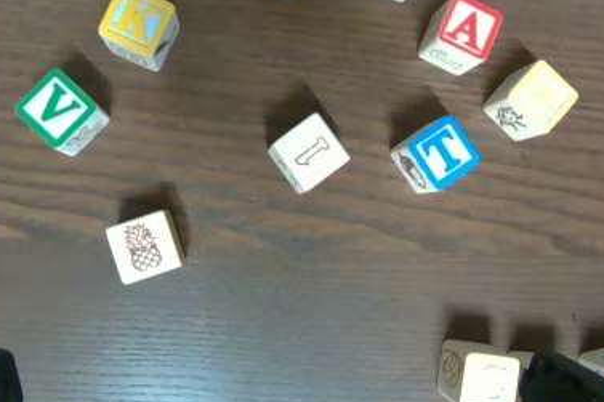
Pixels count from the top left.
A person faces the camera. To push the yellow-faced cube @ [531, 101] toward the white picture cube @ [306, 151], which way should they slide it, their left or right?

right

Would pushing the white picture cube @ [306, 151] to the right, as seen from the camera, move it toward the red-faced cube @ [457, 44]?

yes

